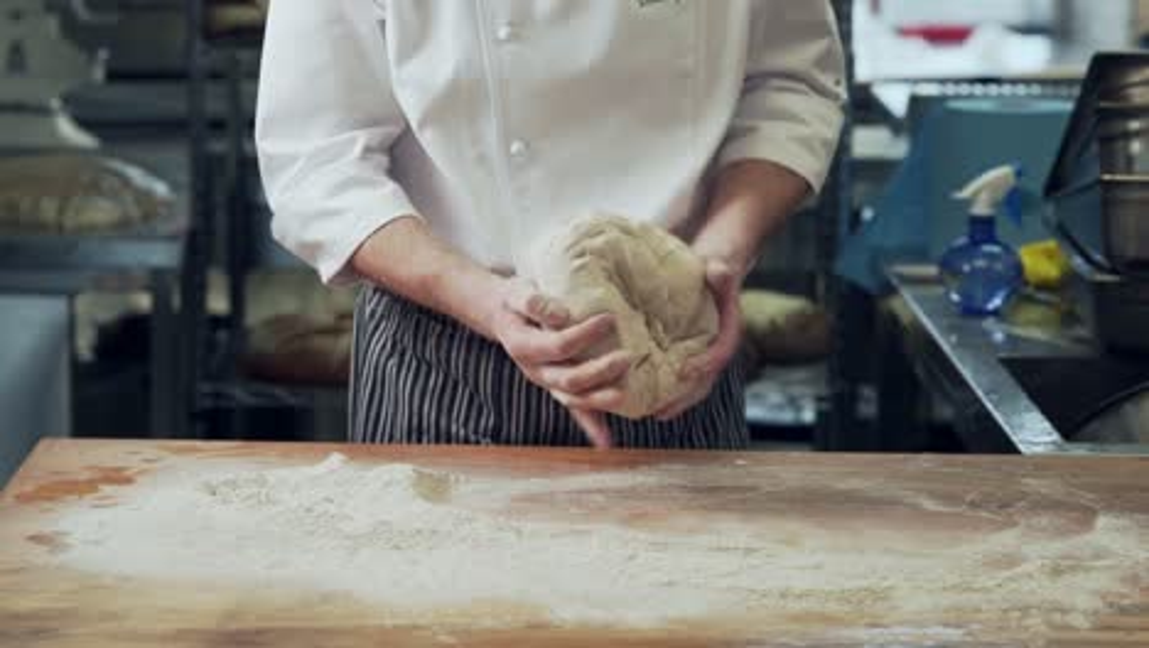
How far is the ball of dough from where the picture was taken? Give it in meters. Answer in JSON. -> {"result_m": 3.13}
Distance from camera to the striped apron: does it exceed 7.3 meters? Answer in JSON. -> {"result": false}
What's the range from the camera to the blue spray bottle at (983, 249)? Give it in meters. Answer in JSON. -> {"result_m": 4.16}
